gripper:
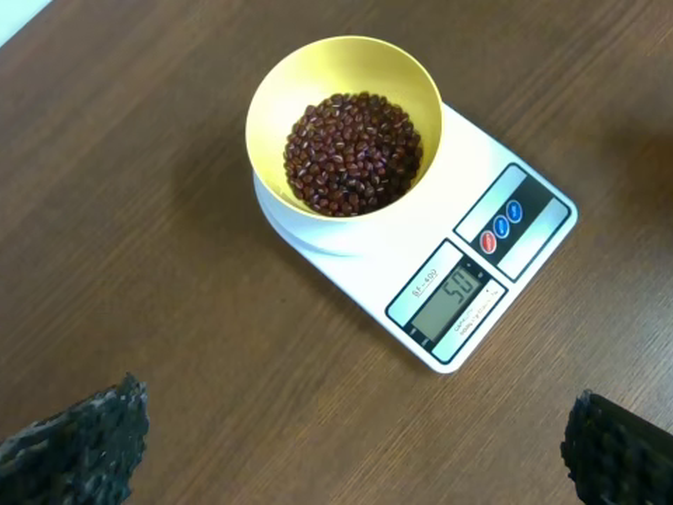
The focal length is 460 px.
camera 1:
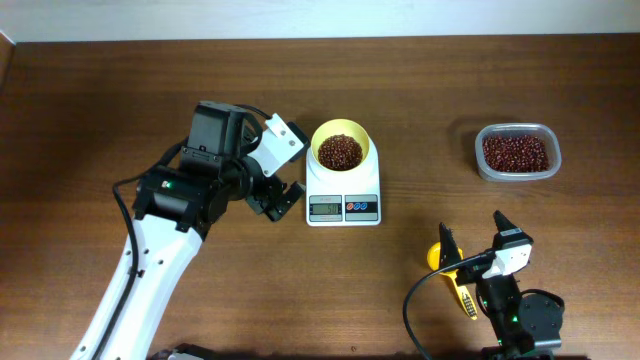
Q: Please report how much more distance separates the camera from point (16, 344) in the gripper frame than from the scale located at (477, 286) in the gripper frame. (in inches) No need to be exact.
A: 2 in.
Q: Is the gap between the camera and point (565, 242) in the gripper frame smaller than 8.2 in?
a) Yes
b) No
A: b)
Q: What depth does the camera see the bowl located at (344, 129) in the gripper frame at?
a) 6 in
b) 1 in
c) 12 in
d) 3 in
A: c)
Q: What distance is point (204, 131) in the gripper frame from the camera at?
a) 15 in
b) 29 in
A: a)
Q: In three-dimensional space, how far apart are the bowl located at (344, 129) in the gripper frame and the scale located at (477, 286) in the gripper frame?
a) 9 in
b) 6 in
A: b)
